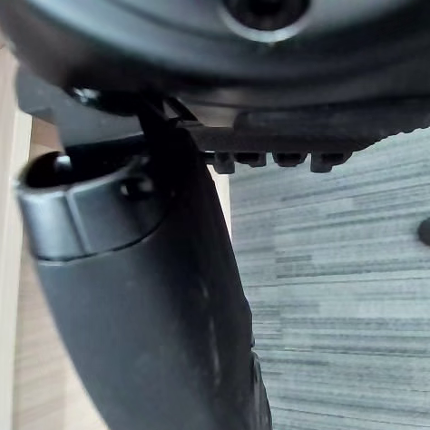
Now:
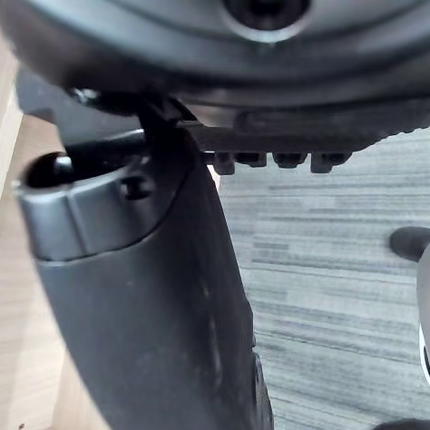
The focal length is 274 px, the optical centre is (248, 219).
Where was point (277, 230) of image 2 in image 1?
[297, 241]
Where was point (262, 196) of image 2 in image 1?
[275, 209]
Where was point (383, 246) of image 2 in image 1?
[411, 241]
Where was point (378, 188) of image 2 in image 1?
[395, 182]
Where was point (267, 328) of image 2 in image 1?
[305, 344]
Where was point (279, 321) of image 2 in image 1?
[316, 335]
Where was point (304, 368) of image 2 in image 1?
[351, 379]
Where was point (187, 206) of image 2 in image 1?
on the gripper
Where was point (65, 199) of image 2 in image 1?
on the gripper
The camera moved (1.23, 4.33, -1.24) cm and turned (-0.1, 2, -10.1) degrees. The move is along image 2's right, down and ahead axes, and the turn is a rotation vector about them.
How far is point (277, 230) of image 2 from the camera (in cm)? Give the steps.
Same point in image 1: (297, 241)
Lens distortion: small
Without the rotation = (297, 241) rotated by (0.1, -2, 10.1) degrees = (283, 248)
Parallax in y = 248 − 230 = 18 px
Pixels from centre = 248 − 219 = 29 px
Depth = (focal length × move down − pixels from centre × move ahead) / parallax = (274 × 4.33 − 29 × (-1.24)) / 18 = (1186.42 − (-35.96)) / 18 = 1222.38 / 18 = 67.9 cm
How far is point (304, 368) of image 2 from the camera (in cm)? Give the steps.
Same point in image 1: (351, 379)
Lens distortion: small
Without the rotation = (351, 379) rotated by (0.1, -2, 10.1) degrees = (311, 391)
Parallax in y = 391 − 368 = 23 px
Pixels from centre = 391 − 219 = 172 px
Depth = (focal length × move down − pixels from centre × move ahead) / parallax = (274 × 4.33 − 172 × (-1.24)) / 23 = (1186.42 − (-213.28)) / 23 = 1399.7 / 23 = 60.9 cm
